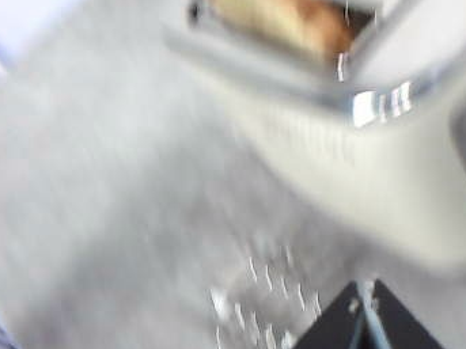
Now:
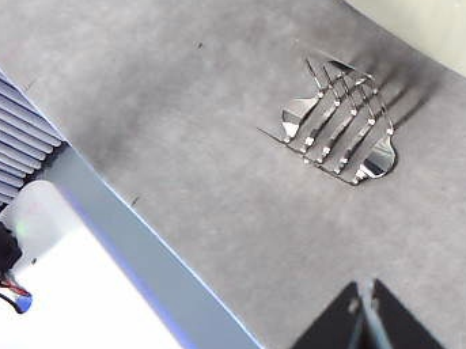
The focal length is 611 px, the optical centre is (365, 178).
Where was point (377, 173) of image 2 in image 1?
hidden
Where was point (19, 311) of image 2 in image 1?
out of view
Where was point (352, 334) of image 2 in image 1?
on the gripper
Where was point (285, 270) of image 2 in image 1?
out of view
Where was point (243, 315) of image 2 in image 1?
out of view
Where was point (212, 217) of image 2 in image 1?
out of view
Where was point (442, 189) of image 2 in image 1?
out of view
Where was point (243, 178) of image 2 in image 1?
out of view
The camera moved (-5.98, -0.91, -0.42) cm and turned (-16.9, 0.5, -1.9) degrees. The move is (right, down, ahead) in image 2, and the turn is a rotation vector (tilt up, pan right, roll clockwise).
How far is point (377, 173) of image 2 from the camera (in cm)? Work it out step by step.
Same point in image 1: hidden, so can't triangulate
Depth by eye ≈ 46.2 cm
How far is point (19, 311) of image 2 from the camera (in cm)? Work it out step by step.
Same point in image 1: out of view, so can't triangulate
Depth by eye ≈ 54.1 cm
